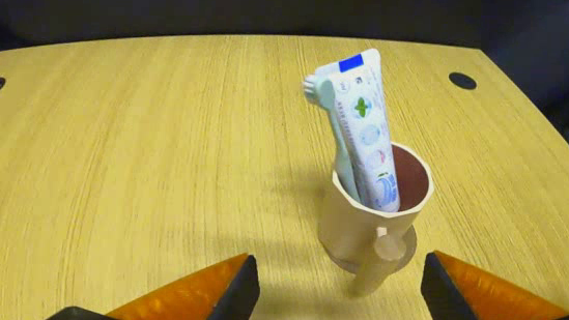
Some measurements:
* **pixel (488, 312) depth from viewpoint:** 8.5 centimeters
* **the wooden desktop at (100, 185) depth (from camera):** 29.6 centimeters
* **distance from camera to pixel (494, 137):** 37.7 centimeters
